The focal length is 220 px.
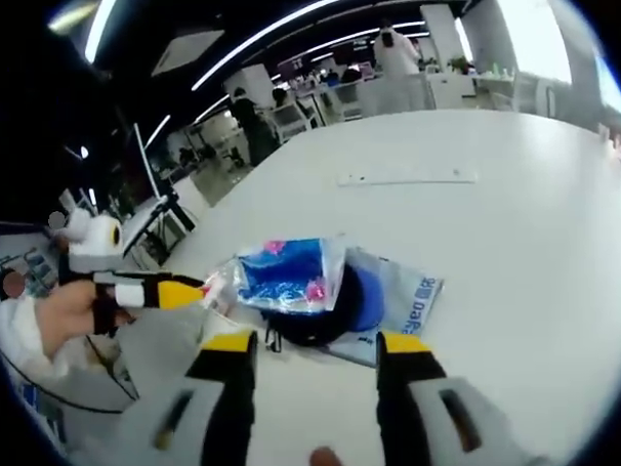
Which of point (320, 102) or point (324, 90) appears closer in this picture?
point (324, 90)

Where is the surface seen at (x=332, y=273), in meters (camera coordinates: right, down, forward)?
(0.022, 0.042, 0.215)

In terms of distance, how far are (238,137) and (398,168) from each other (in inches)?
170.57

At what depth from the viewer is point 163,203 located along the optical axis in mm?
498

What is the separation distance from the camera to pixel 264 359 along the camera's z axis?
21.7cm

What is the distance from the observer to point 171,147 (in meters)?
4.344

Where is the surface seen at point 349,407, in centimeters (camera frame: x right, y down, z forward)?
(3.6, 15.9, 14.6)

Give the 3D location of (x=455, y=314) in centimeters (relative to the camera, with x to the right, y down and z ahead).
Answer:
(14.7, 8.2, 17.0)

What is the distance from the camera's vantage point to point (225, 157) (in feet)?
14.429

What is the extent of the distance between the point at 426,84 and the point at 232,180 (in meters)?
3.717

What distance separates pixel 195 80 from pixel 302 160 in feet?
17.125

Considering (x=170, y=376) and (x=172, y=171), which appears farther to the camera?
(x=172, y=171)

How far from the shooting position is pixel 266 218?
46.8 centimetres

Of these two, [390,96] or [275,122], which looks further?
[275,122]

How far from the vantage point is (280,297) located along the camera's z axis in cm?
23.5

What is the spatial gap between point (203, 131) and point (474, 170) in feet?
18.542

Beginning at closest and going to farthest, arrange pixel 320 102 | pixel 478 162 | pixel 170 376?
pixel 170 376 < pixel 478 162 < pixel 320 102

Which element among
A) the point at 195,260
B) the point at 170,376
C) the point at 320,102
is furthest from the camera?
the point at 320,102

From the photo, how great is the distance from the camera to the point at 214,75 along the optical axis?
3.786m

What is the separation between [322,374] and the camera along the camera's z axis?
18.2cm

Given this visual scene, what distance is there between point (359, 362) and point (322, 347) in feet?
0.146

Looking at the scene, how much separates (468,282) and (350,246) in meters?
0.170

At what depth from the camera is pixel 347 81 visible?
2.027 metres
